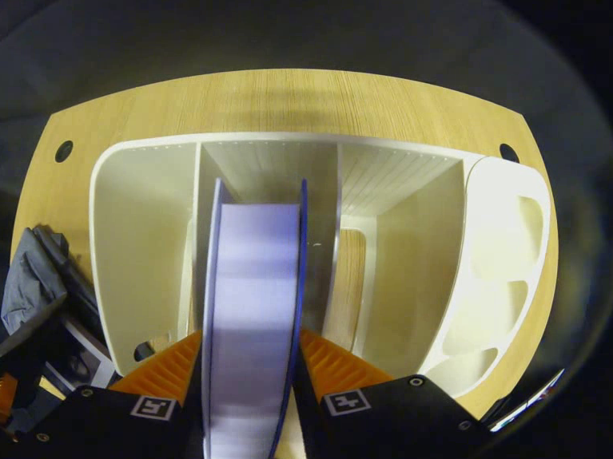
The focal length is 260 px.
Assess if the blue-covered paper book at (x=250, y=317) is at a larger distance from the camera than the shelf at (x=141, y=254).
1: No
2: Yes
1
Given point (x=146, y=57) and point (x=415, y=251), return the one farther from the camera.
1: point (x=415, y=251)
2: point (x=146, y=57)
2
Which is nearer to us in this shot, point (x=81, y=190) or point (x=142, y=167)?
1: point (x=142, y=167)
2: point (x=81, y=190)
1
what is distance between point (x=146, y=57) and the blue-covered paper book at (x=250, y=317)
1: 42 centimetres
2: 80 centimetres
1
